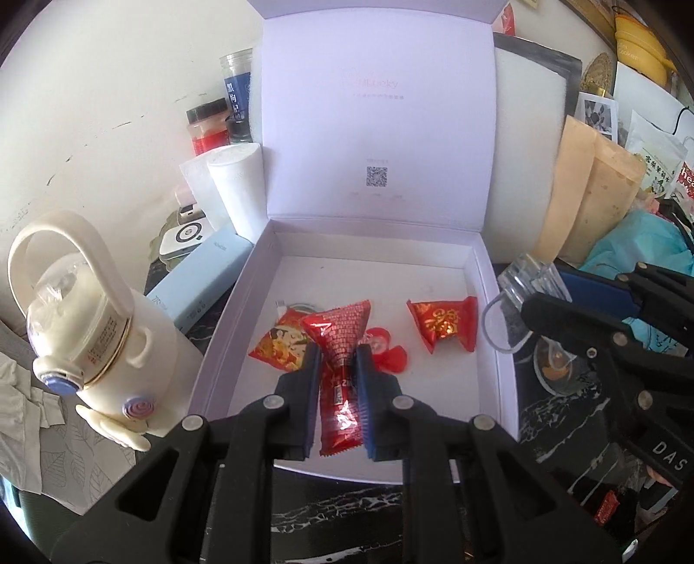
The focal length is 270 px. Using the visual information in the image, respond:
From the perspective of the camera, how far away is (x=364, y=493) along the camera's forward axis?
0.150 m

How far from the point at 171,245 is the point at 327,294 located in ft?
0.761

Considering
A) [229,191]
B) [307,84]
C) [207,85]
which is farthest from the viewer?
[207,85]

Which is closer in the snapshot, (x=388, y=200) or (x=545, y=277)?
(x=545, y=277)

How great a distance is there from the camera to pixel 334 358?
4.40 inches

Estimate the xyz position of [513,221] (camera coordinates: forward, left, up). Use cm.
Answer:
(24.9, -19.8, 6.4)

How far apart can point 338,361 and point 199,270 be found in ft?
0.741

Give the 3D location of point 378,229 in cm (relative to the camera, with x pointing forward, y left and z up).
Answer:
(26.0, -4.0, 4.9)

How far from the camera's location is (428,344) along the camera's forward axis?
0.206 meters

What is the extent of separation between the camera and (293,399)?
0.251ft

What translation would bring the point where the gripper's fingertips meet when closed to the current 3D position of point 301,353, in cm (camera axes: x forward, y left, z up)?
(5.5, 2.6, -1.9)

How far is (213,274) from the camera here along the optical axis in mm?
263

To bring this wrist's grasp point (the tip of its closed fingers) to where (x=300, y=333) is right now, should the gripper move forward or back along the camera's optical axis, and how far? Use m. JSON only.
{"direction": "forward", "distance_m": 0.065}

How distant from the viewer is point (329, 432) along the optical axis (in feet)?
0.319

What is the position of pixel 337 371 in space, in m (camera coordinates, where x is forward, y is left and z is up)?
(0.108, 0.000, -0.039)

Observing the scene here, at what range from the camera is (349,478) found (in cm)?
15.6

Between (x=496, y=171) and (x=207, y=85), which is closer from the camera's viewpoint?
(x=496, y=171)

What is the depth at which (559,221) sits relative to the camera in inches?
8.67

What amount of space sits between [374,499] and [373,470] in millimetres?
25

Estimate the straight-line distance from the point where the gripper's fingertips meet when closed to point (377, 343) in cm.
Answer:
10.0

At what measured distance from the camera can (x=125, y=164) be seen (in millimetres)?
304

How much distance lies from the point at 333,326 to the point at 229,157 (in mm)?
205

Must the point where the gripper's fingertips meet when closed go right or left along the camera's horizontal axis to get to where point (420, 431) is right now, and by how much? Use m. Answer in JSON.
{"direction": "right", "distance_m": 0.022}

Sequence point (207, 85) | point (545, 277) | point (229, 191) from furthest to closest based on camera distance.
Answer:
point (207, 85) > point (229, 191) > point (545, 277)

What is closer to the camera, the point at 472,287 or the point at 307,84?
the point at 307,84

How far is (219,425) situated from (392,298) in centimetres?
21.8

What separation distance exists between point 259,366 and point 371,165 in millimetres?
208
